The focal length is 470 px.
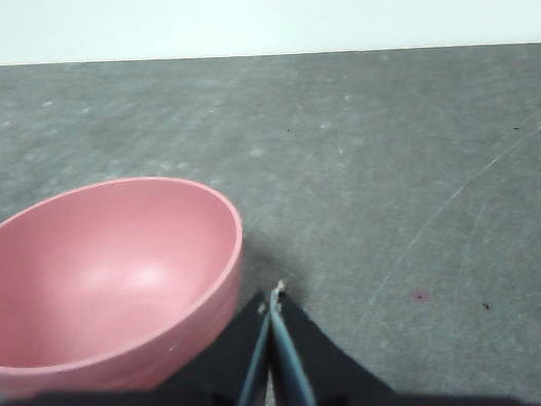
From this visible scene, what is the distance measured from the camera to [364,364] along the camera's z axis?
25.1cm

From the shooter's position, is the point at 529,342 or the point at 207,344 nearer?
the point at 207,344

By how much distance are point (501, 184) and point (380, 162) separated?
0.102 metres

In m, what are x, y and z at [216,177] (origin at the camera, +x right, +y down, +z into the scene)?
(-0.051, -0.025, 0.442)

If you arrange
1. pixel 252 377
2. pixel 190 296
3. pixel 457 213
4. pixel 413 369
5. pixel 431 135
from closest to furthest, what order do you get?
pixel 252 377
pixel 413 369
pixel 190 296
pixel 457 213
pixel 431 135

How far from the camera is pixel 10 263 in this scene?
27.0 cm

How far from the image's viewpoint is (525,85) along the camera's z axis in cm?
54.5

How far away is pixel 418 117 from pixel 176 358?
39.9 centimetres

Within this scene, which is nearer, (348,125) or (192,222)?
(192,222)

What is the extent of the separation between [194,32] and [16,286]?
60.8 centimetres

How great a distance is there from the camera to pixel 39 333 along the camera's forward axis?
0.266 m

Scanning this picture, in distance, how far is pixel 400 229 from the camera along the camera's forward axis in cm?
34.4

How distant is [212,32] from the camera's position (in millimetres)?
773

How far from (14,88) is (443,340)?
0.745 metres

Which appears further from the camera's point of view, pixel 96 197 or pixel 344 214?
pixel 344 214

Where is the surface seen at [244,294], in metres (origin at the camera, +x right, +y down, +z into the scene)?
(-0.017, 0.060, 0.307)

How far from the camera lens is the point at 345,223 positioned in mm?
358

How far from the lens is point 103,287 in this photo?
0.986 ft

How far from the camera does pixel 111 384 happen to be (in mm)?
183

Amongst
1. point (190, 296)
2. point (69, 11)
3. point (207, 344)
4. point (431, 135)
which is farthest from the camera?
point (69, 11)

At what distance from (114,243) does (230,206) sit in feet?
0.310

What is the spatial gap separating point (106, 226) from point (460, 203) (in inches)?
10.31

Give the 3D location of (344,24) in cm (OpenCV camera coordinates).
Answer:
(11.3, -27.4, 72.4)
